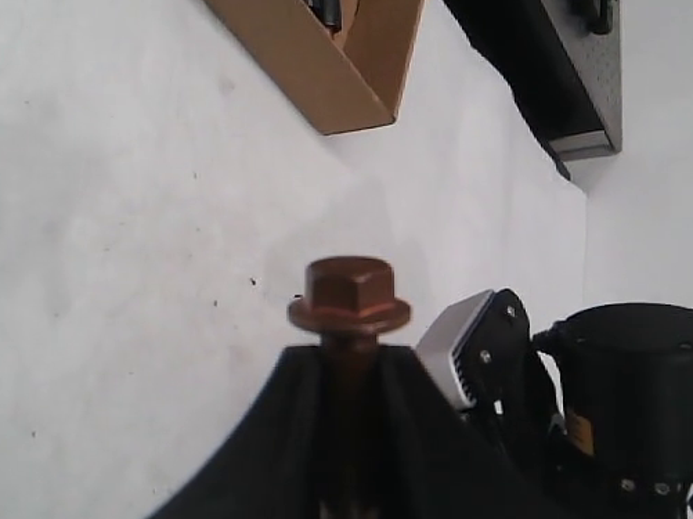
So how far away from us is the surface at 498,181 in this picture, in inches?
Its depth is about 25.9 in.
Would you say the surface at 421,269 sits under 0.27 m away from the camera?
no
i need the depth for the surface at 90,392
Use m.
About 0.262 m.
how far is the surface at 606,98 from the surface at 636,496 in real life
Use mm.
It comes to 720 mm.
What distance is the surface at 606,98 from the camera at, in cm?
Roughly 85.4 cm.
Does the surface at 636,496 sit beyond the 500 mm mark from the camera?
no
